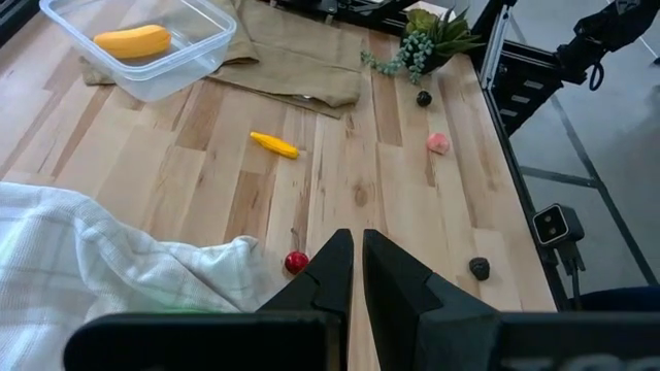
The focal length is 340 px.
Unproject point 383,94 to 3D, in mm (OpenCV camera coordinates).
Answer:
(85, -157, 556)

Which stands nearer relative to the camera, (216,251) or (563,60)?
(216,251)

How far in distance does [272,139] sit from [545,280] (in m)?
0.395

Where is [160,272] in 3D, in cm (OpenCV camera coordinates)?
(-14.1, 6.9, 27.4)

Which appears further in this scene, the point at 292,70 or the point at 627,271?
the point at 627,271

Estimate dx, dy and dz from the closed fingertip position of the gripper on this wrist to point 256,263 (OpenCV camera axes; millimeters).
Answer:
(-83, 54, 214)

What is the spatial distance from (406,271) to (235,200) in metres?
0.332

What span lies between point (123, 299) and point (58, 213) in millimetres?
83

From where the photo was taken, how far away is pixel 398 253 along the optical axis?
0.087 m

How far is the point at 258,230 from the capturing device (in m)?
0.370

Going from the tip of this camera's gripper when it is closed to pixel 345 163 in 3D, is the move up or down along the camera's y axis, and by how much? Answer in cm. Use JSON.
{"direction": "up", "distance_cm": 5.3}

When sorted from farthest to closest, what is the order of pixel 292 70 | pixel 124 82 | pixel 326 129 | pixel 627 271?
pixel 627 271 → pixel 292 70 → pixel 326 129 → pixel 124 82

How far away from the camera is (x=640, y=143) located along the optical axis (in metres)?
2.489

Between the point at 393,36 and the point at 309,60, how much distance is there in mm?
218

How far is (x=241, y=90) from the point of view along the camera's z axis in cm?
48.0

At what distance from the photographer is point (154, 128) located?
0.408m

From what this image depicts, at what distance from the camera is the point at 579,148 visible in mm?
2265

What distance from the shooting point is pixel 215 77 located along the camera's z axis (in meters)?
0.476

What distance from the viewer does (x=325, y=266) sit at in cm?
7.7

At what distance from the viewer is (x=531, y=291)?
0.415 meters

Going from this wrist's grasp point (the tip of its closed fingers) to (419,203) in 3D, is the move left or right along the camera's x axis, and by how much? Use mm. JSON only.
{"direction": "right", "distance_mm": 107}

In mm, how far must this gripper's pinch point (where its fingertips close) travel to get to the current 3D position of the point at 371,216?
311

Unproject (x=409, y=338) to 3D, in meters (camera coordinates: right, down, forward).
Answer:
(0.015, 0.029, 0.064)

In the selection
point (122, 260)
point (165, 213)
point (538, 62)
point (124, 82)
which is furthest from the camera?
point (538, 62)

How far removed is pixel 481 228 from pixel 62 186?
49.5cm

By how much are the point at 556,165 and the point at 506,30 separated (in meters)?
1.828
